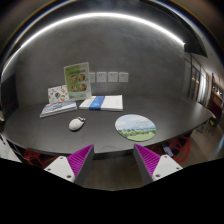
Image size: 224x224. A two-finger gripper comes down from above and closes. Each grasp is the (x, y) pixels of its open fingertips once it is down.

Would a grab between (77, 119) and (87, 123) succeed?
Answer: Yes

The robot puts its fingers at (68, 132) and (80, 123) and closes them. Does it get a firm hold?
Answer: No

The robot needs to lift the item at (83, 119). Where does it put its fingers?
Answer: [[68, 125], [81, 129]]

